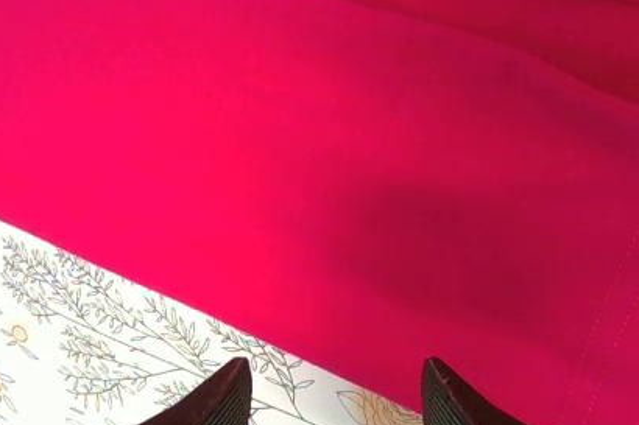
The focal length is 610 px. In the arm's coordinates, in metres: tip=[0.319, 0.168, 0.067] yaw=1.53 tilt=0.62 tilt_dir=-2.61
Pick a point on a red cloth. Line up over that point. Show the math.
Red cloth: at (518, 148)
Where the gripper would land: (396, 296)
Gap right in the picture ≈ 0.033 m
Gap up in the picture ≈ 0.048 m
Picture right, in the arm's axes = (cos(yaw), sin(yaw)) = (cos(1.53), sin(1.53)) = (0.041, 0.999)
Picture up, in the arm's axes = (-sin(yaw), cos(yaw)) = (-0.999, 0.041)
Move = gap right * picture right + gap up * picture up = 0.033 * (0.041, 0.999) + 0.048 * (-0.999, 0.041) = (-0.047, 0.035) m
Target = tip + move = (0.319, 0.168) + (-0.047, 0.035) = (0.272, 0.203) m
Distance to move = sqrt((-0.047)^2 + 0.035^2) = 0.059 m
Lined up already (within 0.02 m)? 0.059 >= 0.02, so no
